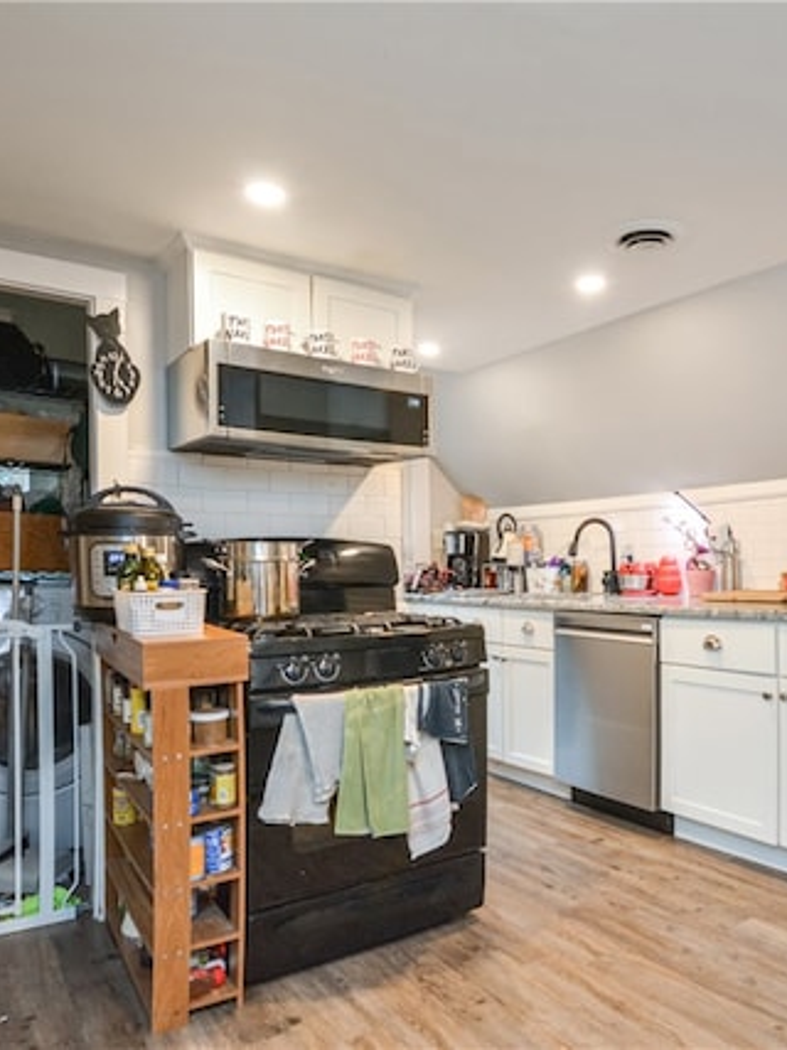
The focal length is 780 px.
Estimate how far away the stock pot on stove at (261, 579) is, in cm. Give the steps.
Edges: (207, 563), (302, 563)
Physical span: about 31.0 cm
Apparent span = 302 - 207 = 95 px
Distance = focal length * physical span / apparent span = 780 * 31.0 / 95 = 254.5 cm
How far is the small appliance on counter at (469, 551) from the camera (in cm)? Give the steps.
Edges: (467, 522), (467, 588)
Physical span: about 38.1 cm
Apparent span = 588 - 522 = 66 px
Distance = focal length * physical span / apparent span = 780 * 38.1 / 66 = 450.3 cm
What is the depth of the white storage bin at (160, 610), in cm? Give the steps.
Edges: (114, 613), (205, 613)
Physical span: about 21.4 cm
Apparent span = 205 - 114 = 91 px
Distance = focal length * physical span / apparent span = 780 * 21.4 / 91 = 183.4 cm
